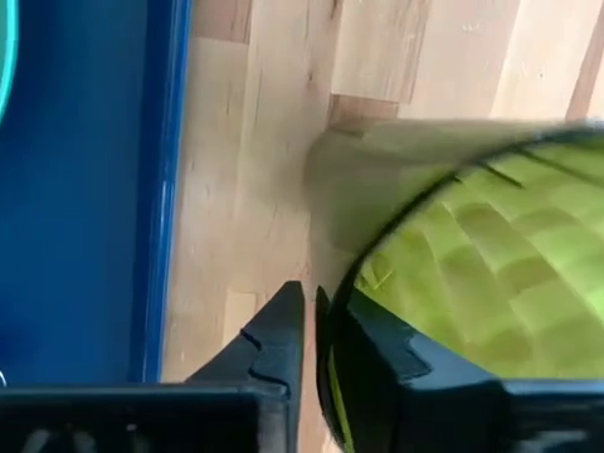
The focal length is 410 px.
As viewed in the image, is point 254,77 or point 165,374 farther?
point 165,374

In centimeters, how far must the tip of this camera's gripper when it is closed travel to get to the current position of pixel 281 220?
12.9

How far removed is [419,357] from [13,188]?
0.227 metres

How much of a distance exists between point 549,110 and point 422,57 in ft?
0.266

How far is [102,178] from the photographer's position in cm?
21.3

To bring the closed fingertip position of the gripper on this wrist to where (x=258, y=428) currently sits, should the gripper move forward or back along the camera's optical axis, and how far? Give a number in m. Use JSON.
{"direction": "back", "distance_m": 0.075}

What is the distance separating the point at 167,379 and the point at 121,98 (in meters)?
0.173

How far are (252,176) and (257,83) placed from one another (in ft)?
0.160

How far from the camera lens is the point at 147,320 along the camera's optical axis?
9.10 inches

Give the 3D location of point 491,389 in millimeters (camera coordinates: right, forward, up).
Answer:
(19, 41, -16)

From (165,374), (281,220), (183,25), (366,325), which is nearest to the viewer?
(366,325)

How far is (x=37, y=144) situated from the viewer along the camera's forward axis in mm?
203

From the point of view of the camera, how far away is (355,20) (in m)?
0.207

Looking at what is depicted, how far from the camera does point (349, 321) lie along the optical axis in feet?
0.280

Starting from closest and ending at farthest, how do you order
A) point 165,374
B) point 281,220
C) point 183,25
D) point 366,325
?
point 366,325 < point 183,25 < point 281,220 < point 165,374

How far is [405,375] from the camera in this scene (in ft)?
0.202

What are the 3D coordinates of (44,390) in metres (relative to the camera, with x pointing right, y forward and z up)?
(-0.022, 0.033, -0.014)

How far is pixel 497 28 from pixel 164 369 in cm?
27.5

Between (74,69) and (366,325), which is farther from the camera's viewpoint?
(74,69)

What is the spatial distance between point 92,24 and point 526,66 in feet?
0.737

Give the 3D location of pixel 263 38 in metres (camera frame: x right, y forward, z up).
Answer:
(-0.020, 0.204, 0.094)

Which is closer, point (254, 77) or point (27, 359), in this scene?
point (254, 77)

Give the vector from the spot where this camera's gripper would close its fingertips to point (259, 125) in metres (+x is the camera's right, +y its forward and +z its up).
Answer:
(-0.027, 0.108, 0.073)

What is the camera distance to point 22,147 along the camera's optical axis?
0.202 meters

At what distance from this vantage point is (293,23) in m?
0.204

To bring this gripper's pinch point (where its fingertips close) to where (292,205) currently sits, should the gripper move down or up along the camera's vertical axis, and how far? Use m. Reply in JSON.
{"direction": "up", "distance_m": 0.031}

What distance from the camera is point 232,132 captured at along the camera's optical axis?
216mm
